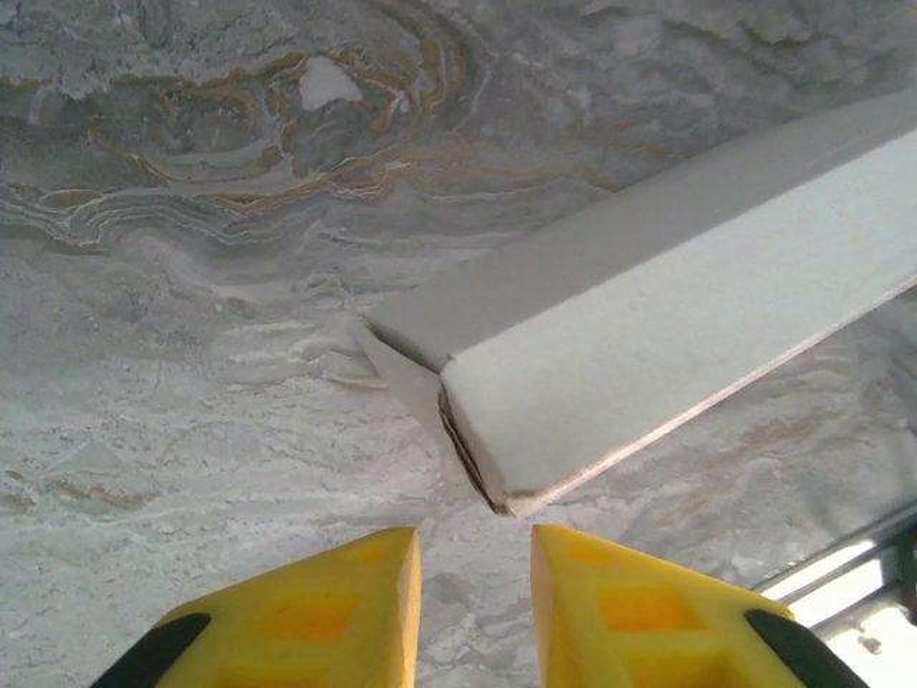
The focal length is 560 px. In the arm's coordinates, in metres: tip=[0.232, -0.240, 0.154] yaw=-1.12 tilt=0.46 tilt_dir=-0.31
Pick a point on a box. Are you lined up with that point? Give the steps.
Box: pixel (546, 357)
Spot straight below the gripper: (361, 393)
Error right in the picture ≈ 0.017 m
Error up in the picture ≈ 0.032 m
Picture right, in the arm's axes = (cos(yaw), sin(yaw)) = (cos(-1.12), sin(-1.12)) = (0.436, -0.900)
Picture up, in the arm's axes = (-sin(yaw), cos(yaw)) = (0.900, 0.436)
Move = error right * picture right + error up * picture up = 0.017 * (0.436, -0.900) + 0.032 * (0.900, 0.436) = (0.036, -0.001) m
New position = tip + move = (0.232, -0.240) + (0.036, -0.001) = (0.268, -0.241) m
Distance to move = sqrt(0.036^2 + (-0.001)^2) = 0.036 m
Lined up (within 0.02 m)? 0.036 >= 0.02, so no
